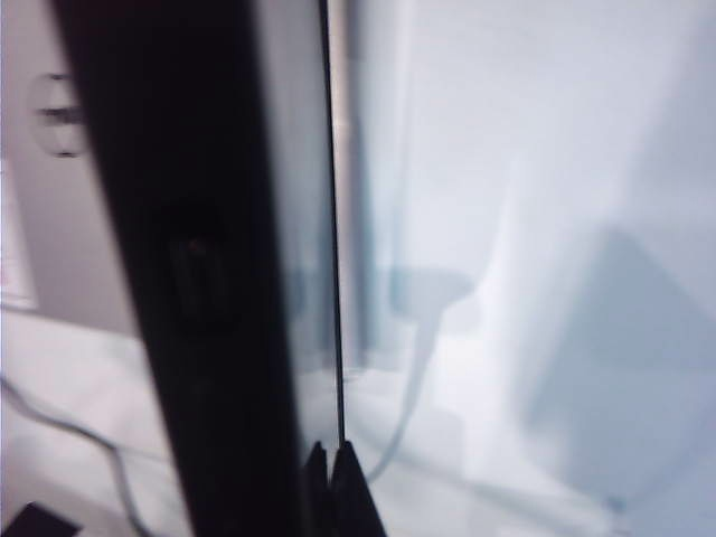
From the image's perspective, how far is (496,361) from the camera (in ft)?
0.626

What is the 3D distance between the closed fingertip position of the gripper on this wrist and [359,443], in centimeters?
14.7

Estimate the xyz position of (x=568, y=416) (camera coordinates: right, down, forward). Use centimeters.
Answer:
(7.3, 5.4, 18.3)

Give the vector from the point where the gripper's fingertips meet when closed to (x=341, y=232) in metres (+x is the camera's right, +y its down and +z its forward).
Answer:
(0.000, -0.050, 0.097)

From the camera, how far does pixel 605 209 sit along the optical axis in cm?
15.9

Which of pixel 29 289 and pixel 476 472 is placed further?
pixel 29 289

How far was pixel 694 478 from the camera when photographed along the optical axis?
0.166 metres

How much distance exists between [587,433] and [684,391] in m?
0.035

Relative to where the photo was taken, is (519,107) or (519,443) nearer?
(519,107)

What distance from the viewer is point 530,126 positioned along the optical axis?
16.4cm

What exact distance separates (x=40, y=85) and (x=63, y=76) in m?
0.021

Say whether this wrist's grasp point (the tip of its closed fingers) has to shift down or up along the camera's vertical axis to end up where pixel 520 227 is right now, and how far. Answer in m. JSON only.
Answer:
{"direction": "up", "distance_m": 0.051}

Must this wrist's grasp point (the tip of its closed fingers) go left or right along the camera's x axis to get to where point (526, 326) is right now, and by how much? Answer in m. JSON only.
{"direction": "right", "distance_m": 0.067}

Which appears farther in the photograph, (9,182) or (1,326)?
(1,326)

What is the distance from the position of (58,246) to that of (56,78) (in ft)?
0.294

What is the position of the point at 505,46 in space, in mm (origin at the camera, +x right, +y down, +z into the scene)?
(45, -70, 163)

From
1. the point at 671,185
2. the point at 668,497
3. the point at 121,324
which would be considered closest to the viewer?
the point at 671,185

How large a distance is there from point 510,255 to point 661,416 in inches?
2.79

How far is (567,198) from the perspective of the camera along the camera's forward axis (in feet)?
0.538

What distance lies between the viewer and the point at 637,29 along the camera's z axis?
14.4cm

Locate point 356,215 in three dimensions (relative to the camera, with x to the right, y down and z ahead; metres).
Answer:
(-0.003, -0.019, 0.188)

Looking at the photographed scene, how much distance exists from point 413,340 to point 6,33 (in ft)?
0.846

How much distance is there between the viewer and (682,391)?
16.1 cm

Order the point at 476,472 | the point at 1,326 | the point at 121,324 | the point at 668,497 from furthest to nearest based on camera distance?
the point at 1,326, the point at 121,324, the point at 476,472, the point at 668,497

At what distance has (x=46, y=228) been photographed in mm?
284

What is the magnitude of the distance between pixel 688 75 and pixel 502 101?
5.1 centimetres

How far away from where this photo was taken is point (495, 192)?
0.175 m
